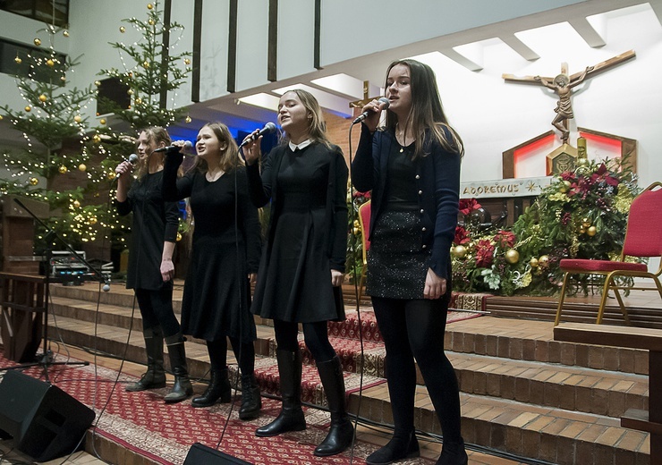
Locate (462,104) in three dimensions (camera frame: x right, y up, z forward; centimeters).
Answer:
(171, 167, 735)

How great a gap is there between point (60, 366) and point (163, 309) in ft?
4.81

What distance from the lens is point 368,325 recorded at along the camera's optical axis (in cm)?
379

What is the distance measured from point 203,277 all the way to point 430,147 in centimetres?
138

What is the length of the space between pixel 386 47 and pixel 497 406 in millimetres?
4409

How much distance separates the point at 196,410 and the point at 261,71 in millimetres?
5385

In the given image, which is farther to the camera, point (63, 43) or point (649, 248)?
point (63, 43)

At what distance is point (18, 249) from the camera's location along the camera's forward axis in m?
4.70

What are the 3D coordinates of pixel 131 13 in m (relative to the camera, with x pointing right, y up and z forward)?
(-3.36, 3.68, 9.47)

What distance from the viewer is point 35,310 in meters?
4.02

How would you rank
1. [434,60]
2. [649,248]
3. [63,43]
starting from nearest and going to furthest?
[649,248], [434,60], [63,43]

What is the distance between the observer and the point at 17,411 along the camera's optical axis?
2.55 metres

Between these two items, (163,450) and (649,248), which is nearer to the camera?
(163,450)

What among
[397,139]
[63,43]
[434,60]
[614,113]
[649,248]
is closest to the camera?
[397,139]

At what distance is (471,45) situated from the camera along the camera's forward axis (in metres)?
6.96

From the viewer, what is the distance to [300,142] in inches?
95.7

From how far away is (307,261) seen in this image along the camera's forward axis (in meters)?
2.30

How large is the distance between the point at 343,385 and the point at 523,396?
91 cm

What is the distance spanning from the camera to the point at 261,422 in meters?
2.66

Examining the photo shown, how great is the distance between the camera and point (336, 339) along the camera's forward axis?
3.77 m

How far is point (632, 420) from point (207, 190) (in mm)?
2026

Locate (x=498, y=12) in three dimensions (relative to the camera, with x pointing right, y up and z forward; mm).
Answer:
(1557, 2039, 5230)

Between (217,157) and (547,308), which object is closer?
(217,157)
